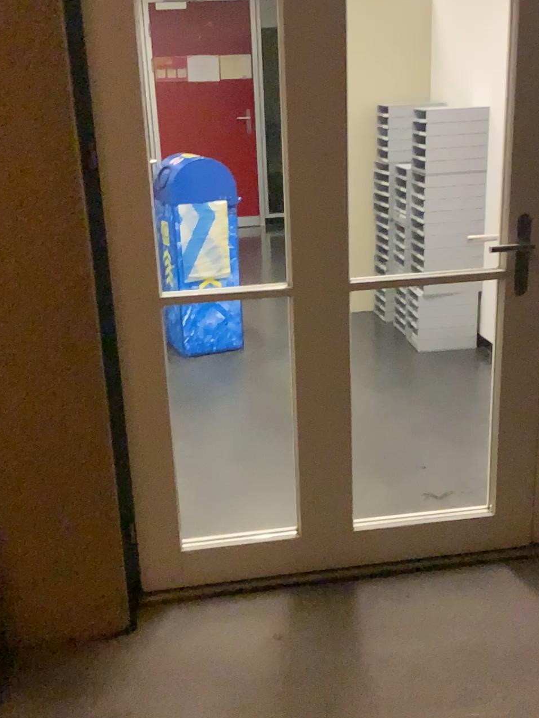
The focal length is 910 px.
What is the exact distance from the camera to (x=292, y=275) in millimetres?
2489

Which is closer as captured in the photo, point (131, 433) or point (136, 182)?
point (136, 182)

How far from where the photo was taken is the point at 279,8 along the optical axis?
2.29 metres

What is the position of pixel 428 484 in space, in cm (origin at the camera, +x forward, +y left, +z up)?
(303, -53, -42)

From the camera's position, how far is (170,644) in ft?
8.22

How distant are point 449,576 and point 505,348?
724mm

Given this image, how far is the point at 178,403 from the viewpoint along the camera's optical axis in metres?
4.13

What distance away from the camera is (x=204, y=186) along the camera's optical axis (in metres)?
4.94

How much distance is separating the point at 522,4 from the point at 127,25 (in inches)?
40.5

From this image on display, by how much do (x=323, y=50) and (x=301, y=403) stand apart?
96 cm

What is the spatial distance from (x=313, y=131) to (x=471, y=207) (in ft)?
7.92

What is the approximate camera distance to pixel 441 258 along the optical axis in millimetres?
4721

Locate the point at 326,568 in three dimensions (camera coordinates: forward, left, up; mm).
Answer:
(2776, -177, -645)

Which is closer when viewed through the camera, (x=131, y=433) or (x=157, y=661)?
(x=157, y=661)

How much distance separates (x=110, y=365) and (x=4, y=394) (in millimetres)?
316

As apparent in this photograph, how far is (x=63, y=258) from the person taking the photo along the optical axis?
2.26 metres

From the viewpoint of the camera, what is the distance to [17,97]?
2.10 meters

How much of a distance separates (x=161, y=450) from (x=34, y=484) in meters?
0.40

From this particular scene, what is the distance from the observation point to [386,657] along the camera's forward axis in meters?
2.40

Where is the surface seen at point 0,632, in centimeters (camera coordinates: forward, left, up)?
(253, 75, -76)
